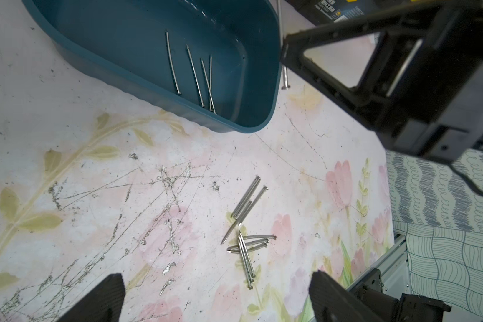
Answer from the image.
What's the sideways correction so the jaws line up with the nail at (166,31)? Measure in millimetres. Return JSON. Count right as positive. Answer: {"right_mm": -61}
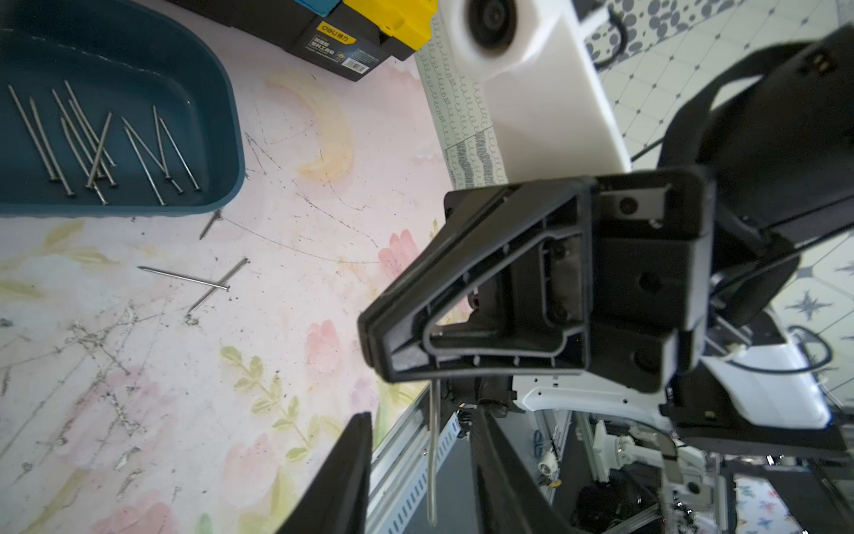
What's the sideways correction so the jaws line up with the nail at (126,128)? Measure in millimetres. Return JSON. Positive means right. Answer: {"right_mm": -271}
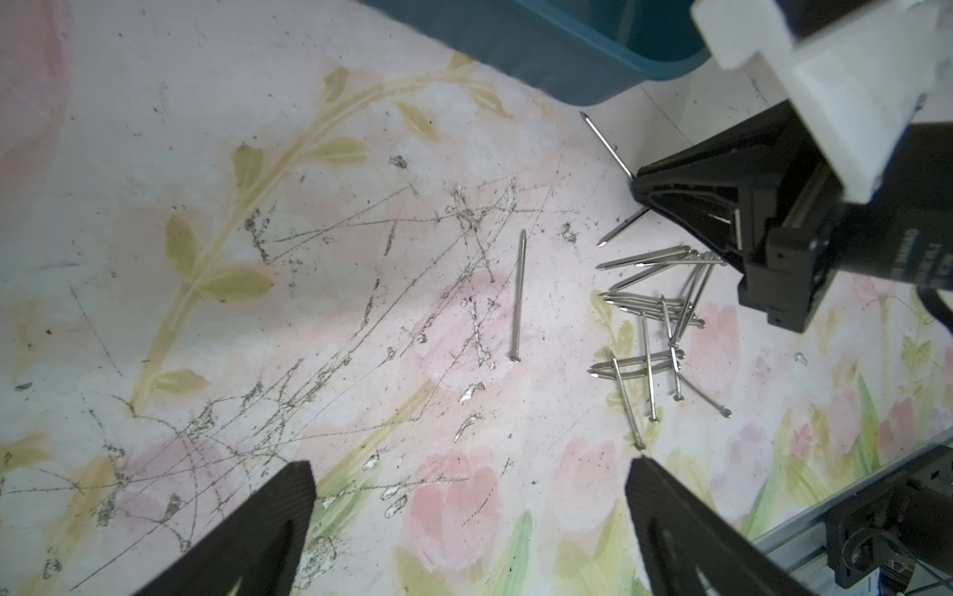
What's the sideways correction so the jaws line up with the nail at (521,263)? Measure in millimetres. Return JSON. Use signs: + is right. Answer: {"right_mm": 31}
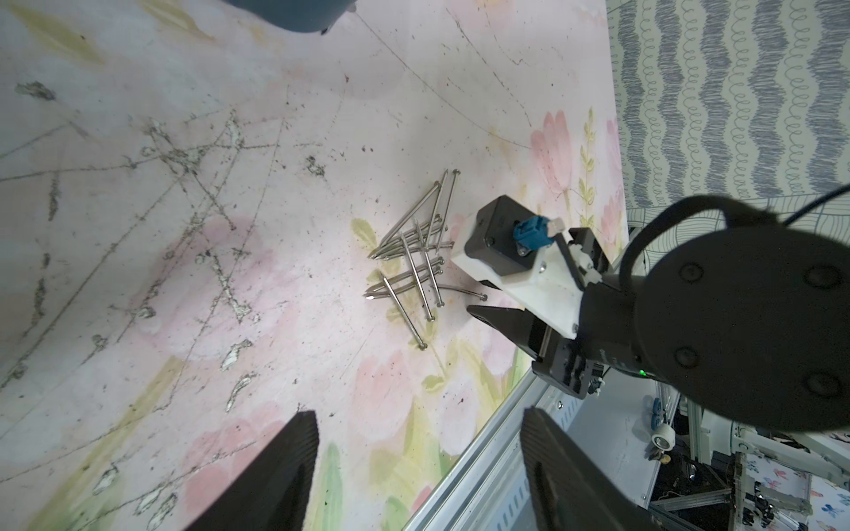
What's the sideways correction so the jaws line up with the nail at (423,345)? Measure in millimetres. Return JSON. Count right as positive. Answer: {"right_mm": 4}
